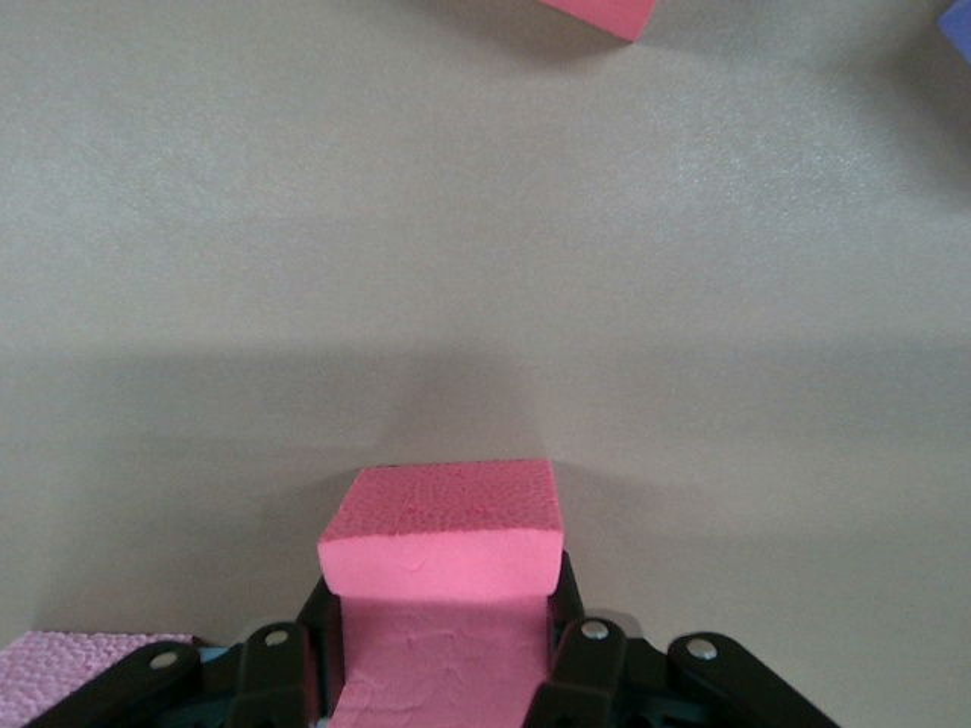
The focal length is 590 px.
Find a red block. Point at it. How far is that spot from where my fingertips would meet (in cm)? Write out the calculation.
Where the fingertips would meet: pixel (450, 580), depth: about 16.4 cm
Red block: pixel (443, 531), depth: about 13.3 cm
Ahead = object depth - fingertip depth = 13.3 - 16.4 = -3.1 cm
Right of the fingertips: about 0.1 cm
Down from the fingertips: about -2.2 cm
Total distance = sqrt(ahead^2 + right^2 + down^2) = sqrt((-3.1)^2 + 0.1^2 + (-2.2)^2) = 3.8 cm
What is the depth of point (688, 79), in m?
0.167
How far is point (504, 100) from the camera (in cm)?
17.0
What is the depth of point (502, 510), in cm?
14.5
